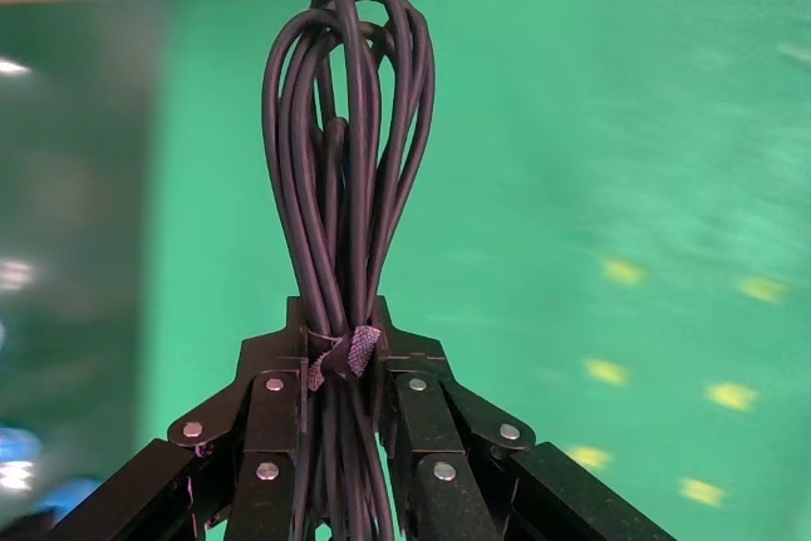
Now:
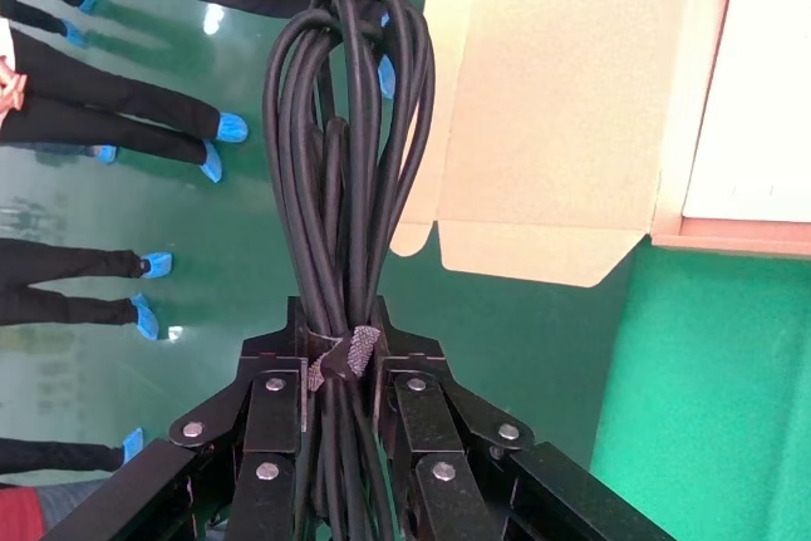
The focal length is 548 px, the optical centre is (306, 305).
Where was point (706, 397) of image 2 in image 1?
[248, 132]
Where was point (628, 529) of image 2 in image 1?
on the gripper
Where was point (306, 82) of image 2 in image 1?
moved
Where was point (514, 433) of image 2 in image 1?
on the gripper
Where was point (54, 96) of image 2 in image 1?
out of view
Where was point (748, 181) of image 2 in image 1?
out of view
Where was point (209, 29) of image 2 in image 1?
out of view
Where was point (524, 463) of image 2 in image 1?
on the gripper
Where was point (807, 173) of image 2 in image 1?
out of view
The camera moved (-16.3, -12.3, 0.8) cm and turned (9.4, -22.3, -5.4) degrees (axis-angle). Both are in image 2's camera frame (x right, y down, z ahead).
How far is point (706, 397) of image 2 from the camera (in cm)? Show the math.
Same point in image 1: (248, 132)
Lens distortion: small
Corrected for the turn = (248, 132) rotated by (-9.4, 22.3, 5.4) degrees = (477, 228)
Shift in x = 477 - 706 = -229 px
Pixels from centre = 477 - 306 = 171 px
Depth = (focal length · move right - pixels from centre · move ahead) / shift = (548 · (-16.3) - 171 · 0.8) / (-229) = (-8932.4 - 136.8) / (-229) = -9069.2 / (-229) = 39.6 cm
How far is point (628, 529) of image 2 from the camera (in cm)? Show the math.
Same point in image 1: it moves with the camera, so can't triangulate
Estimated depth ≈ 8.4 cm
